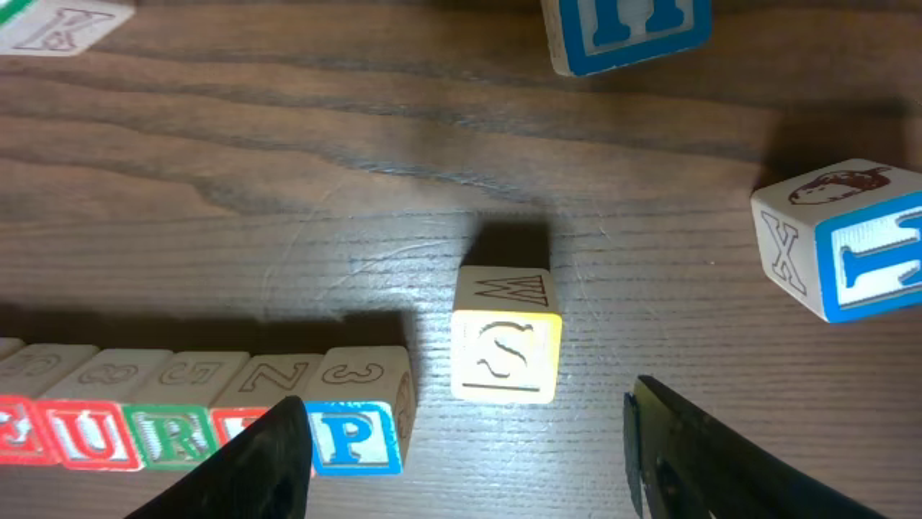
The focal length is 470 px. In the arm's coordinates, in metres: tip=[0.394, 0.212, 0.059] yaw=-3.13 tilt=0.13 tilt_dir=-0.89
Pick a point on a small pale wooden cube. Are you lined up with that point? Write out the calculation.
Small pale wooden cube: at (507, 323)
Spot straight below the gripper: (468, 339)
Error right in the image ≈ 0.011 m
Error up in the image ≈ 0.006 m
Image right, in the arm's axes = (cos(yaw), sin(yaw)) = (cos(-3.13), sin(-3.13)) = (-1.000, -0.012)
Image up, in the arm's axes = (-sin(yaw), cos(yaw)) = (0.012, -1.000)
Move = error right × image right + error up × image up = 0.011 × (-1.000, -0.012) + 0.006 × (0.012, -1.000) = (-0.011, -0.006) m
Goal = tip + move = (0.394, 0.212) + (-0.011, -0.006) = (0.383, 0.206) m
Distance to move = √((-0.011)² + (-0.006)²) = 0.013 m
Lined up (within 0.02 m)? 0.013 < 0.02, so yes
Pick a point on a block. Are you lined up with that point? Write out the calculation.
Block: at (360, 402)
Spot straight below the gripper: (468, 339)
Error right in the image ≈ -0.032 m
Error up in the image ≈ -0.024 m
Image right, in the arm's axes = (cos(yaw), sin(yaw)) = (cos(-3.13), sin(-3.13)) = (-1.000, -0.012)
Image up, in the arm's axes = (-sin(yaw), cos(yaw)) = (0.012, -1.000)
Move = error right × image right + error up × image up = -0.032 × (-1.000, -0.012) + (-0.024) × (0.012, -1.000) = (0.032, 0.024) m
Goal = tip + move = (0.394, 0.212) + (0.032, 0.024) = (0.426, 0.236) m
Distance to move = √(0.032² + 0.024²) = 0.040 m
Lined up (within 0.02 m)? 0.040 ≥ 0.02, so no
